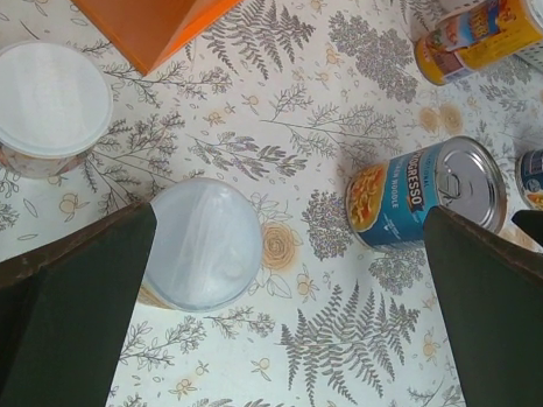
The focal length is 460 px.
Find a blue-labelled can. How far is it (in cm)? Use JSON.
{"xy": [392, 195], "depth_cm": 37.1}
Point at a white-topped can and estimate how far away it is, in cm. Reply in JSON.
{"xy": [44, 103], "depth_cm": 23.8}
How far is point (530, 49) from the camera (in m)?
0.619
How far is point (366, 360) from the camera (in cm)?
39.7
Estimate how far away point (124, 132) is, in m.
0.331
